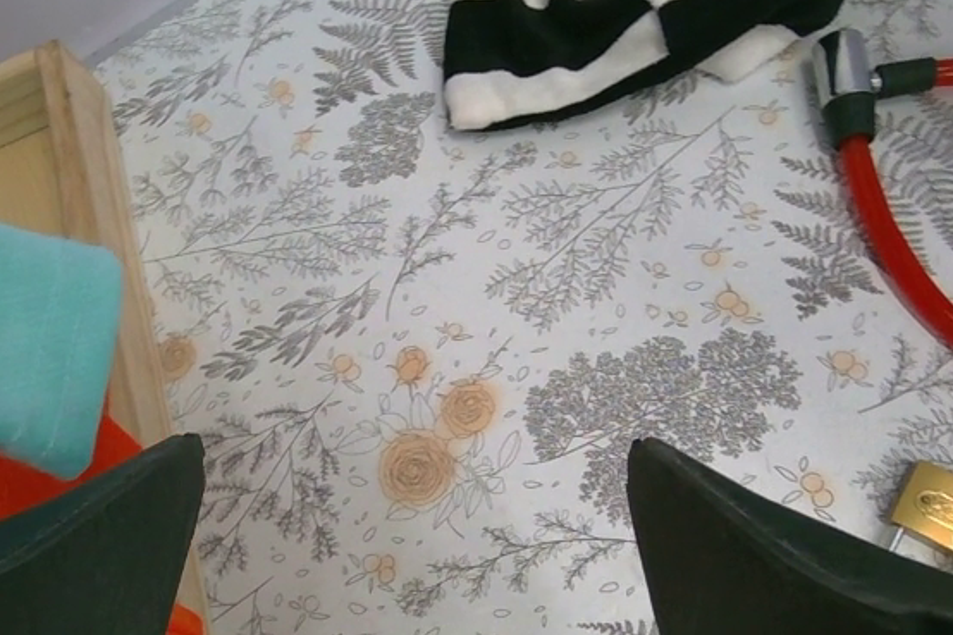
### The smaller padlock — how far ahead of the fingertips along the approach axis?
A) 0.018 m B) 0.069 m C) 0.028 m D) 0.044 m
B)

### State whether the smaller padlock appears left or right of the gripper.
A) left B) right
B)

